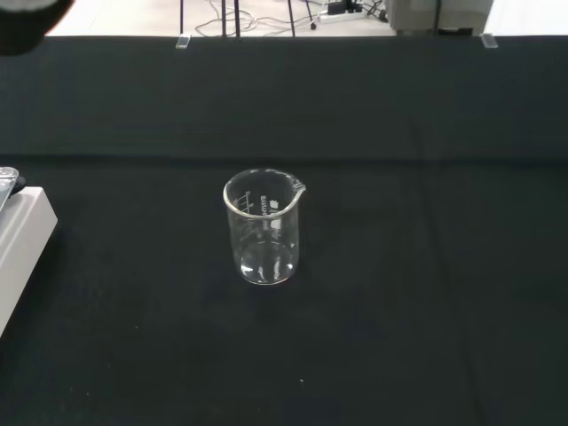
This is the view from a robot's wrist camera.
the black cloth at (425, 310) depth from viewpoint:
50.0 cm
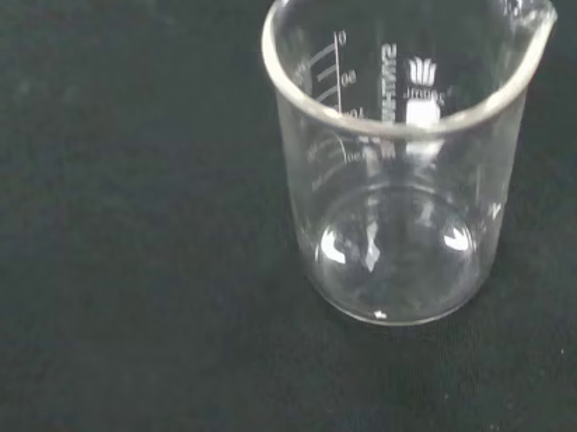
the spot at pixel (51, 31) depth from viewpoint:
37.1 cm
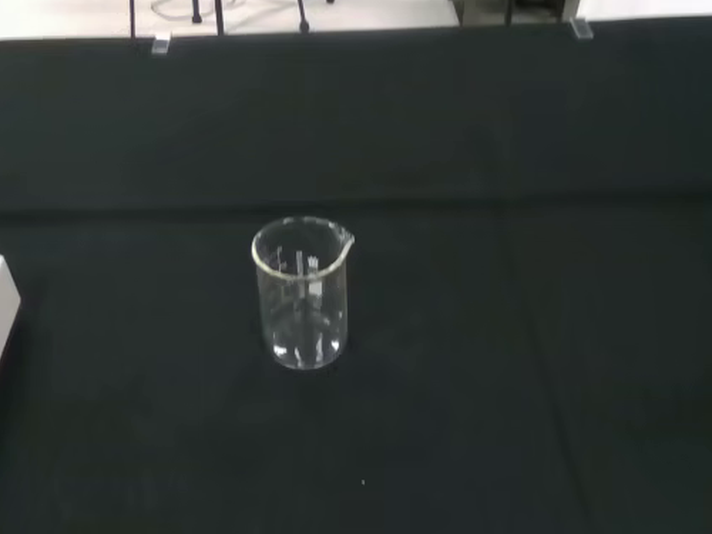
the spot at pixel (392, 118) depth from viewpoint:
89.6 cm
